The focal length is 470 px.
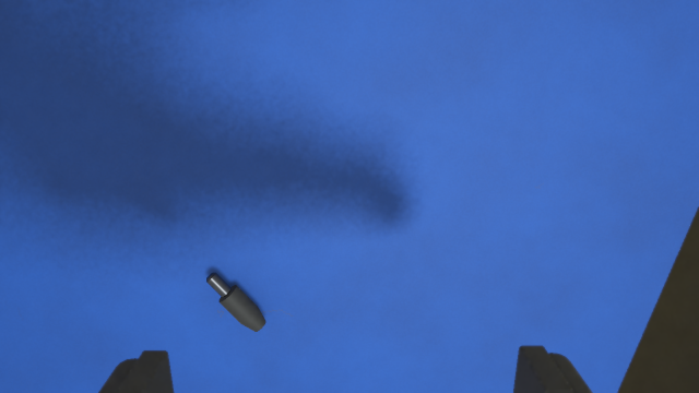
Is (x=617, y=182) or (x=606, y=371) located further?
(x=606, y=371)

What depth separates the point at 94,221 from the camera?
19.5cm

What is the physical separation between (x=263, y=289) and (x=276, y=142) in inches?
2.62

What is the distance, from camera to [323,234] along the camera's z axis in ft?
0.659

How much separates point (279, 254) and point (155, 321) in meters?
0.065

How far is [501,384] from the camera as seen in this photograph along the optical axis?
0.229 metres

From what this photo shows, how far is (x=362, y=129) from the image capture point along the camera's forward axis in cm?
18.7

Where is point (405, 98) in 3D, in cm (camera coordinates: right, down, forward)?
(2.2, -3.8, 18.4)

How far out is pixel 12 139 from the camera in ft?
0.603

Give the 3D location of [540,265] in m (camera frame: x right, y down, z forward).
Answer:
(0.085, 0.031, 0.209)

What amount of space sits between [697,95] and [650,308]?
97mm

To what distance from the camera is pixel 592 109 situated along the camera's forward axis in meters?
0.188

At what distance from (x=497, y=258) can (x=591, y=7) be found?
0.347 feet

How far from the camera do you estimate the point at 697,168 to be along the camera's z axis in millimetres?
198

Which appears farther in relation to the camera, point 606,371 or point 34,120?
point 606,371

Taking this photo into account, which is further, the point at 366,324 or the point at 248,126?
the point at 366,324

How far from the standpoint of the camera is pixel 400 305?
0.699 ft
